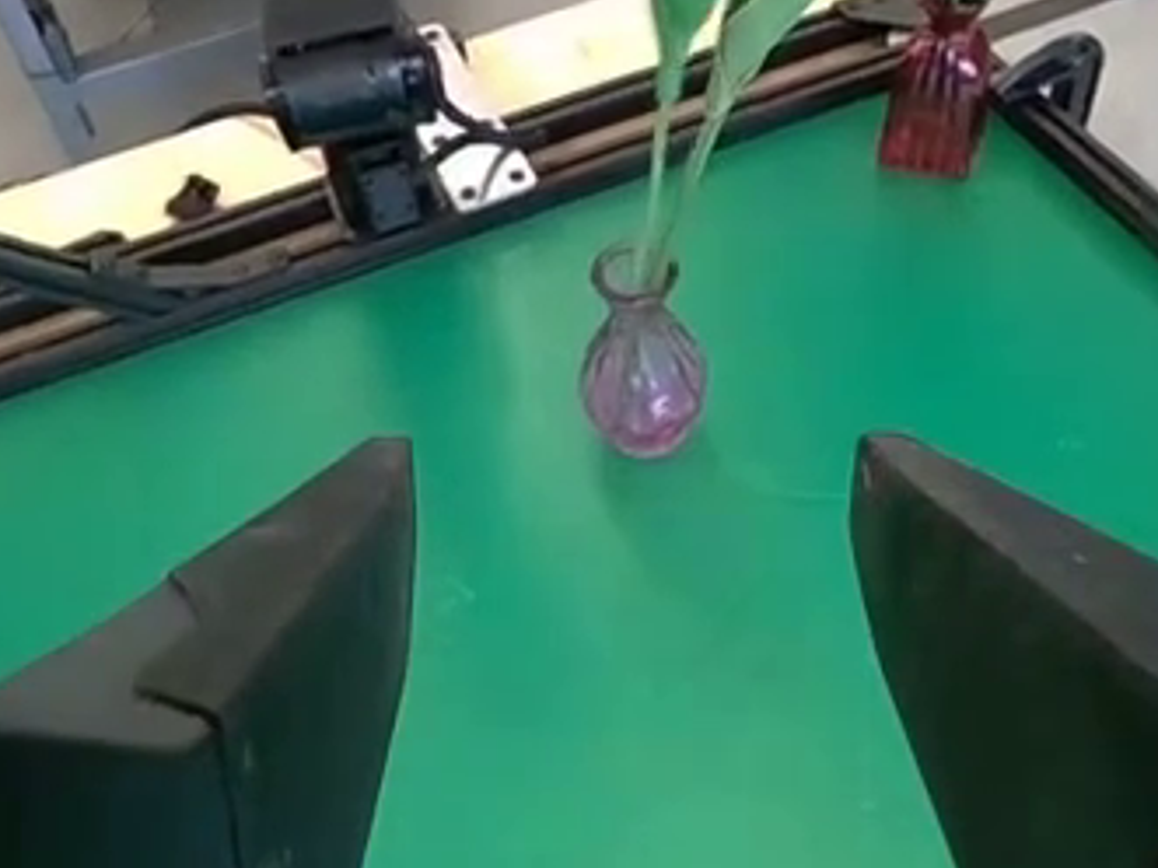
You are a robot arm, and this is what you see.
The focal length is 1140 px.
Q: Tapping the red vase at 939,82 on its left side as the camera sees it: will that move the red vase at 939,82 away from the pink vase at 645,376?
A: yes
Q: A guess about which side of the red vase at 939,82 the pink vase at 645,376 is on turned out correct. Which side was guessed, left or right?
A: left
Q: After turning the picture upside down, would the pink vase at 645,376 end up nearer the top edge than the red vase at 939,82?
A: yes
